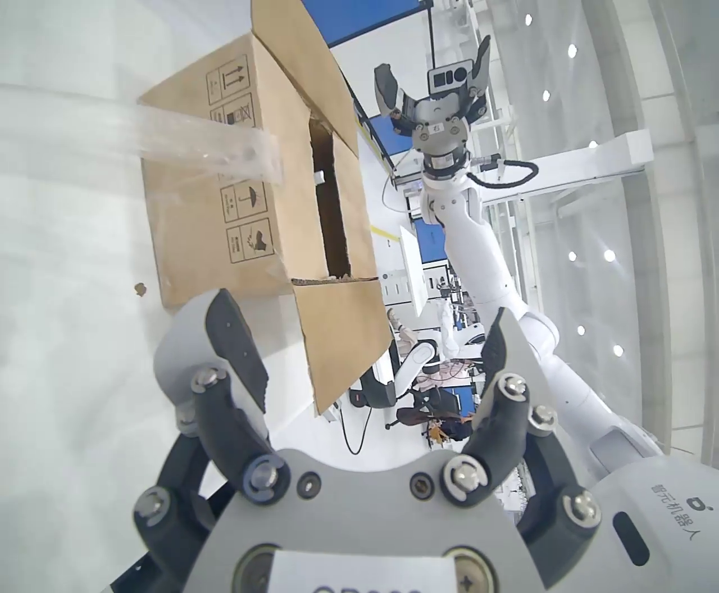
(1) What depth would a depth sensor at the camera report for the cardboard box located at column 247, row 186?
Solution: Roughly 237 mm.
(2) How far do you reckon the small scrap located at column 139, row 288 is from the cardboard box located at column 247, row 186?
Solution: Roughly 156 mm.
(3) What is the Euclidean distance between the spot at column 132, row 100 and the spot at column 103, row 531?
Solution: Roughly 418 mm.
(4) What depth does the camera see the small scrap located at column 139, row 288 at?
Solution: Roughly 262 mm.
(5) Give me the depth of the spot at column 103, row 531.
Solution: Roughly 198 mm.
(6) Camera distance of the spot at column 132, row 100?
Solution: Roughly 272 mm.
